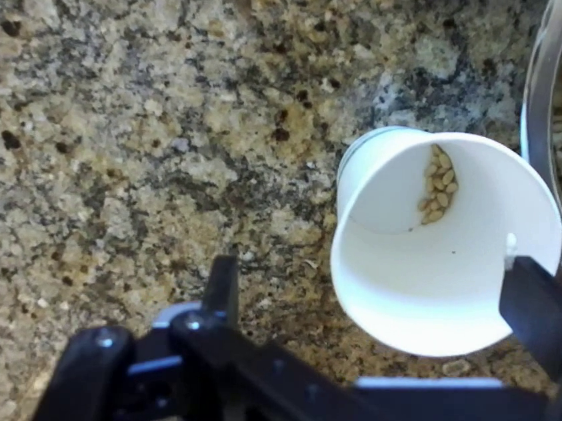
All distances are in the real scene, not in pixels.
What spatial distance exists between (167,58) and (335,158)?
11.0 cm

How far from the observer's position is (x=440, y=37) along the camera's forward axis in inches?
10.45

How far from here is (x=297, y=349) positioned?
0.330m

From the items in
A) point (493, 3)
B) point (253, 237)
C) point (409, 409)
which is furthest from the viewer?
point (253, 237)

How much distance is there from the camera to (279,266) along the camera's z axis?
31.0 cm

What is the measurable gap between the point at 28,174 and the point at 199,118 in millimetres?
110

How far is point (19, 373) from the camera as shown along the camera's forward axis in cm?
34.0

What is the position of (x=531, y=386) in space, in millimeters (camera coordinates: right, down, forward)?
(172, 122, 338)

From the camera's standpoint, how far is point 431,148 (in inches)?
10.89

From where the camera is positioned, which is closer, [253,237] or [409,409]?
[409,409]

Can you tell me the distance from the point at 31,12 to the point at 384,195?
21.8cm

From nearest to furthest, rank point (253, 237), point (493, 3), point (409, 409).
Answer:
point (409, 409) < point (493, 3) < point (253, 237)

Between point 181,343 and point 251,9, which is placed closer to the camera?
point 181,343

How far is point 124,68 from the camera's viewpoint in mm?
271

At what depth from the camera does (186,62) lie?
270 mm

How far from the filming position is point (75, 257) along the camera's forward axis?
0.310 metres

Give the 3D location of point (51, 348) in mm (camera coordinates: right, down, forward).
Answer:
(-158, 95, 334)

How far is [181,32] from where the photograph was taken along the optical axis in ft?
0.869

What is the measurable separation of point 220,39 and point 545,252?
0.189 meters

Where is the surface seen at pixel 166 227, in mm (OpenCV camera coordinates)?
(-71, 11, 302)

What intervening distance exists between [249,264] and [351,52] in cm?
14.0

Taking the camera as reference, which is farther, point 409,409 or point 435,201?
point 435,201

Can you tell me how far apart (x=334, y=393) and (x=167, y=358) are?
0.144 feet
